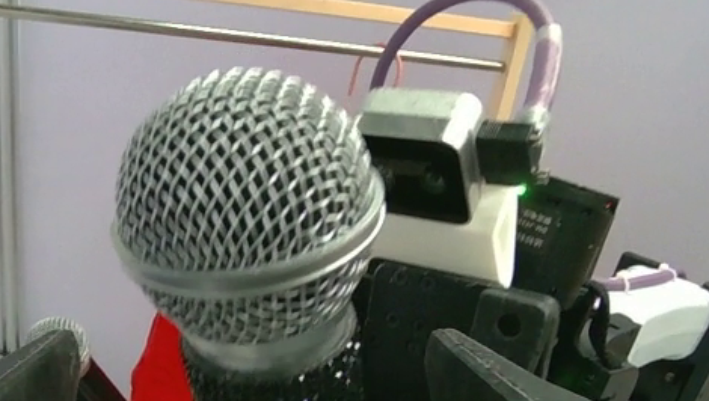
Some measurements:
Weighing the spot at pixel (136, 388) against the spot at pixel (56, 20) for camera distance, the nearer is the spot at pixel (56, 20).
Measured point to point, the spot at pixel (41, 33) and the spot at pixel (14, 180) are 22.4 centimetres apart.
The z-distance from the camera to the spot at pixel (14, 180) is 92.7 centimetres.
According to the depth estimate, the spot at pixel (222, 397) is 12.2 centimetres from the camera.
